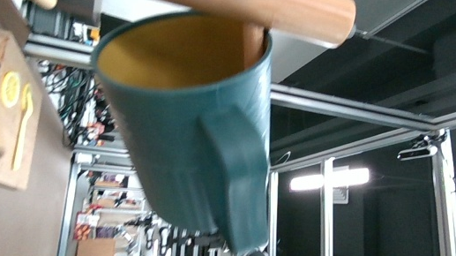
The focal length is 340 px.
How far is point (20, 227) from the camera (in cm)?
88.3
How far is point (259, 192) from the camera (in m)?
0.15
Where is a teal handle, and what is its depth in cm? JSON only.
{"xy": [237, 144], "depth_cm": 14.0}
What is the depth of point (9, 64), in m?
0.58
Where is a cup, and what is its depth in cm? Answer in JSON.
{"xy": [190, 109], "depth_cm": 14.2}
